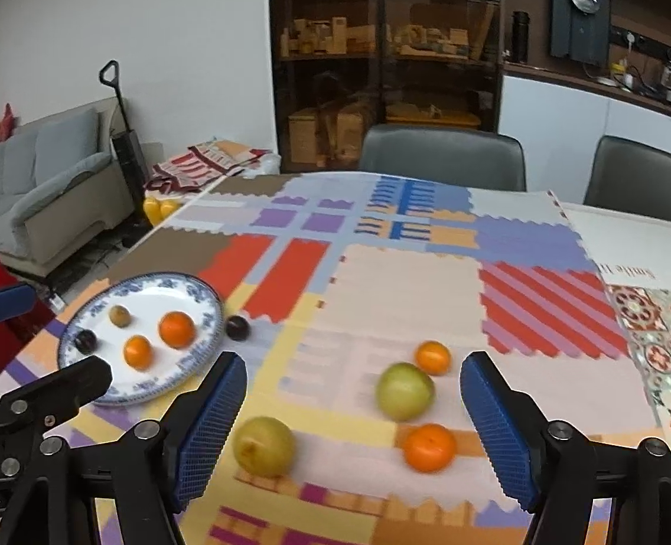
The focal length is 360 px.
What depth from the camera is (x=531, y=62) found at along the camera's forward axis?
46.29 inches

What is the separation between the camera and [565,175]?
1.04 m

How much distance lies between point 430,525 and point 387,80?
130.5cm

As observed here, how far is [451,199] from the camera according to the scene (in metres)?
0.65

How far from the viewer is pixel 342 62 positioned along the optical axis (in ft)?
4.05

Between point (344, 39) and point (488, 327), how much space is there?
1.23 meters

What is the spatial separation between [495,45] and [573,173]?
51.9 centimetres

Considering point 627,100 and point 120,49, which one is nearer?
point 627,100

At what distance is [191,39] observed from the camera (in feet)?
4.89

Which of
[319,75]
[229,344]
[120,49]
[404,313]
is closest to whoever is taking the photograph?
[229,344]

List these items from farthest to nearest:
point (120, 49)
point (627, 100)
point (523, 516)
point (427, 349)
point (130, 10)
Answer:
point (120, 49), point (130, 10), point (627, 100), point (427, 349), point (523, 516)

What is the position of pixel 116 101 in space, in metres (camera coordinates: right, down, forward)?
(-1.320, -0.993, 1.711)

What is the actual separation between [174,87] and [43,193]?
2.965ft

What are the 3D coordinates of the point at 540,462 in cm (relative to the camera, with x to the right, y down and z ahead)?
(4.5, 4.3, 6.4)

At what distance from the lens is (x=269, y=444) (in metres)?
0.23

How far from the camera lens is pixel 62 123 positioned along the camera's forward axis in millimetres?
1755

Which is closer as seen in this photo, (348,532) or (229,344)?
(348,532)

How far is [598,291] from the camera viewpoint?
406 millimetres

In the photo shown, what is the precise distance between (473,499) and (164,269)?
0.48 metres

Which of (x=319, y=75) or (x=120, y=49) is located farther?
(x=120, y=49)

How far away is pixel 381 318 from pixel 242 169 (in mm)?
1250

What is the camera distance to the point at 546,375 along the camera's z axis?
0.31m

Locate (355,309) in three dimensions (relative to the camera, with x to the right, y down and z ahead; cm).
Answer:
(2.2, 4.2, 41.4)
